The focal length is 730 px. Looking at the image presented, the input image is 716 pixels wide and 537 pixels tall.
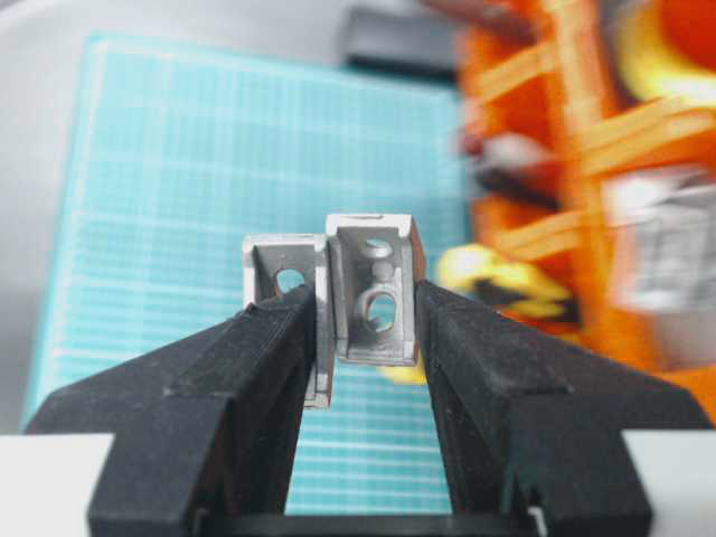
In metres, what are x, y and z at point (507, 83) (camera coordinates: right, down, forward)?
(0.082, -0.105, 0.388)

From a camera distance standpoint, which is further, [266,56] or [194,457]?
[266,56]

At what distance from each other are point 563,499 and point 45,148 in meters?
0.50

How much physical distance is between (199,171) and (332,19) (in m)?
0.18

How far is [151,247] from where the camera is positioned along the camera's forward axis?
49.0cm

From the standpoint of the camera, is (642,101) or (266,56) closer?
(642,101)

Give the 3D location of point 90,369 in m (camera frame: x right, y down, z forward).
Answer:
(-0.164, 0.056, 0.453)

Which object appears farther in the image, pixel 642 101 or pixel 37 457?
pixel 642 101

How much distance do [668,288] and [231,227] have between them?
32.1 centimetres

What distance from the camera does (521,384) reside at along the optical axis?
0.09 metres

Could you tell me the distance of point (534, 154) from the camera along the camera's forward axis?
15.30 inches

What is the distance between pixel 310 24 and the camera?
58.7 centimetres

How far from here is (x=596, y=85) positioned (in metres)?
0.31

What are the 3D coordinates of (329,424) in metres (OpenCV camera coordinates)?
(-0.016, 0.095, 0.474)

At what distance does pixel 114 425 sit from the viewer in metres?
0.08

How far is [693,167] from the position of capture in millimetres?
276

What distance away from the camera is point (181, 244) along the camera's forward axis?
49.6cm

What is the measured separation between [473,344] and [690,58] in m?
0.29

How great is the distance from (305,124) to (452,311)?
0.45 metres

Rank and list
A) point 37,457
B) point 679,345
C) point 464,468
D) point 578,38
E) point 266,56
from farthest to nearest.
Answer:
point 266,56 > point 578,38 > point 679,345 > point 464,468 > point 37,457

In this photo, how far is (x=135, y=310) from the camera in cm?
47.3

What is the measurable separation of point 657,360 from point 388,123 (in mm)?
351

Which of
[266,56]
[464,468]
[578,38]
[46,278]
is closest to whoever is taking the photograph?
[464,468]
